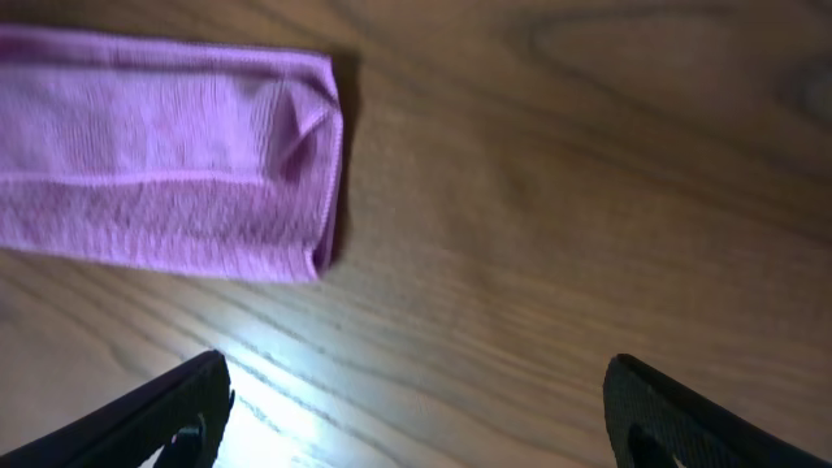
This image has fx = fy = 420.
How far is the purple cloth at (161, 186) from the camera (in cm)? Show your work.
True size ≈ 12.6 cm
Opposite edges: (154, 268), (175, 43)
Apparent size = √((175 − 154)² + (268 − 43)²) = 226 px
Depth = focal length × true size ÷ apparent size = 420 × 12.6 ÷ 226 = 23.4 cm
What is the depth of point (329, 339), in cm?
23.0
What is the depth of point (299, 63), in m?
0.225
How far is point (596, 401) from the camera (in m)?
0.215
